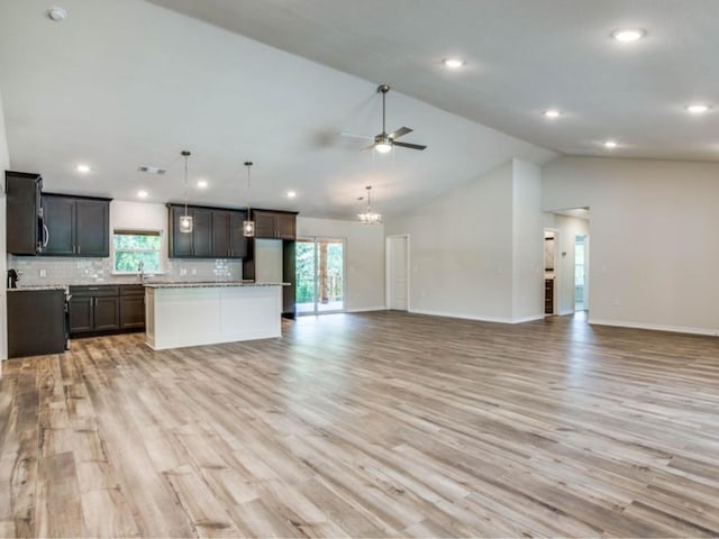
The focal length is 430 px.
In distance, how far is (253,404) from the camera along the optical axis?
149 inches

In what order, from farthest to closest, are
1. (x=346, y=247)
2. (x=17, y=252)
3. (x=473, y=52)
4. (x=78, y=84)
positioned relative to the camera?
(x=346, y=247), (x=17, y=252), (x=78, y=84), (x=473, y=52)

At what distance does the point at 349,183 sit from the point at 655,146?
202 inches

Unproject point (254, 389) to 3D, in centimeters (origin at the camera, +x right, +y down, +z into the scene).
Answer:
(-104, 118, 427)

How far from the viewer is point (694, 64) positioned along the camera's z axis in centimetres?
326

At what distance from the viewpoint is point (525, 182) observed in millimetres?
9195

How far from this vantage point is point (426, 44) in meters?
3.42

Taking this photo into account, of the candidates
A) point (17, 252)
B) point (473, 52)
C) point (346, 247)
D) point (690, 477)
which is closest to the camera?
point (690, 477)

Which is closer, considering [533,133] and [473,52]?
[473,52]

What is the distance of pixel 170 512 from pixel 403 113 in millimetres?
5722

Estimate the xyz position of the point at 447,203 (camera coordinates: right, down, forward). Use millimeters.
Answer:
(2084, -1553, 10195)

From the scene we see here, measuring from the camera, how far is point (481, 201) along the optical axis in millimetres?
9484

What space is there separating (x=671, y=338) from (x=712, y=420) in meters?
4.39

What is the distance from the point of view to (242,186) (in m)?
8.22

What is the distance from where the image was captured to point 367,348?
6320 mm

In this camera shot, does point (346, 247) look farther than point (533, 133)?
Yes

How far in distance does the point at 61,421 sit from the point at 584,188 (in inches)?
367

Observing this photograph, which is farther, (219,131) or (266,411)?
(219,131)

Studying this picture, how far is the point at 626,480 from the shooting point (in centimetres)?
245

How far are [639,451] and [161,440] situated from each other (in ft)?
10.6

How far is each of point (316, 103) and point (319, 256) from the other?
5563 mm

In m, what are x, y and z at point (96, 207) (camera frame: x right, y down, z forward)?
(-4.77, -1.13, 7.82)

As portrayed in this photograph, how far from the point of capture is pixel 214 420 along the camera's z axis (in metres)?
3.40
